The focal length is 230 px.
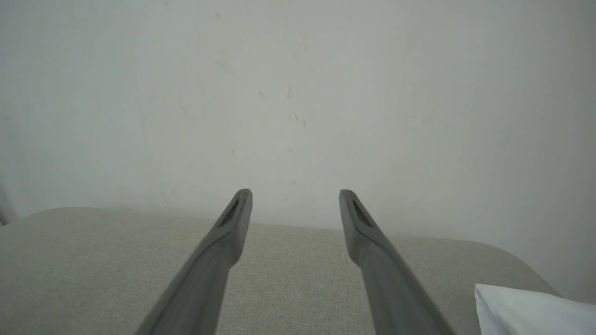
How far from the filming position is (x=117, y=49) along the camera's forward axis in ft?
1.694

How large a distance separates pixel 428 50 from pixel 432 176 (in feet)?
0.864

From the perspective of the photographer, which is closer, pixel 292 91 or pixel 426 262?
pixel 426 262

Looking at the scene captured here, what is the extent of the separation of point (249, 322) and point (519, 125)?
592 mm

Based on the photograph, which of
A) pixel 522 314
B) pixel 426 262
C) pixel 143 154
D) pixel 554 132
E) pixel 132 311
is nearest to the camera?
pixel 522 314

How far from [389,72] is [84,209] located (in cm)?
72.9

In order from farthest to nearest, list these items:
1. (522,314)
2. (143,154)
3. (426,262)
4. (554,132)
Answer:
(143,154), (554,132), (426,262), (522,314)

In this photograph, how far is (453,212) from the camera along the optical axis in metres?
0.537

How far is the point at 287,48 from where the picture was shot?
0.452m

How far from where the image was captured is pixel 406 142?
1.613ft

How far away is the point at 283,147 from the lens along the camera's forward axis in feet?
1.781

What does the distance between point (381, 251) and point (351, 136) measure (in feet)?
1.481

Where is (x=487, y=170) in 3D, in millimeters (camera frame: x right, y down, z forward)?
(414, 6, 488)

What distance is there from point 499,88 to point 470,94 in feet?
0.171

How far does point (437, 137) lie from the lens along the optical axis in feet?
1.567

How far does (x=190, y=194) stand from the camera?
64.7 centimetres

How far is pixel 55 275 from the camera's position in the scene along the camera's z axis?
1.022 ft

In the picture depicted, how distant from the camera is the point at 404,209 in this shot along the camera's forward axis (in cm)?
55.5

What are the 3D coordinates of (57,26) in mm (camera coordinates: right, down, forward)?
(-577, -341, 519)

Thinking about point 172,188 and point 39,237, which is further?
point 172,188

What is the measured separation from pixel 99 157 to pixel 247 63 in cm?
53.4

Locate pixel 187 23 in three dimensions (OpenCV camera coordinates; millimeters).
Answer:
(-226, -298, 469)
